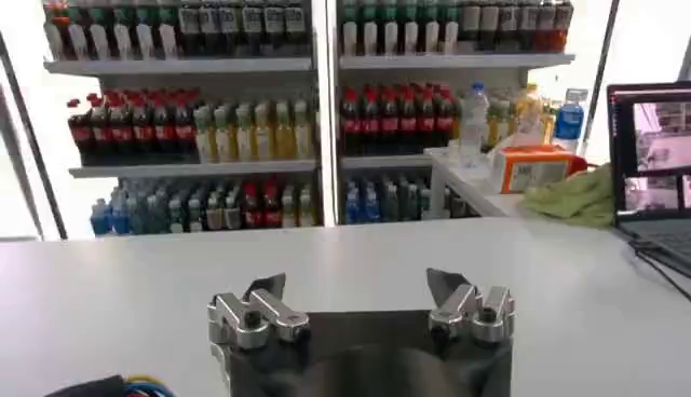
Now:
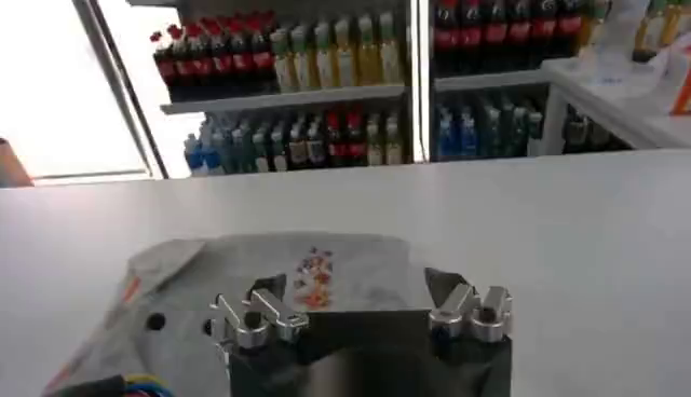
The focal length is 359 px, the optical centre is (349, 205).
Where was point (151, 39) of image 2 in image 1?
[68, 105]
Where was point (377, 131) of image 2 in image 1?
[292, 201]
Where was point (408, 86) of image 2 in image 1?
[319, 163]
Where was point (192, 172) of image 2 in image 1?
[98, 237]
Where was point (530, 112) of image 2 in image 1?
[421, 188]
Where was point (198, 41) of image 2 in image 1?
[118, 110]
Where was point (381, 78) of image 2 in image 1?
[295, 154]
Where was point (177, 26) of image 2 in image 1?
[98, 95]
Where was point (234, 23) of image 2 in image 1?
[158, 97]
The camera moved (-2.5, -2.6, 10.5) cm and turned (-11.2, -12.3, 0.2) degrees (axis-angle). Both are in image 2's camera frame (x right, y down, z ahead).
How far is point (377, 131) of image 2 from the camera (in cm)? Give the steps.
Match in image 1: (292, 201)
Lens distortion: small
With the camera's turn undone = (292, 201) rotated by (11.2, 12.3, -0.2) degrees = (369, 130)
Shift in x = 369 - 377 = -8 px, too small to triangulate
Estimated depth ~ 126.7 cm
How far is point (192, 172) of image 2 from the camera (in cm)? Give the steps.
Match in image 1: (98, 237)
Lens distortion: small
With the camera's turn undone = (98, 237) rotated by (11.2, 12.3, -0.2) degrees = (199, 167)
Shift in x = 199 - 192 = 7 px, too small to triangulate
Estimated depth ~ 142.4 cm
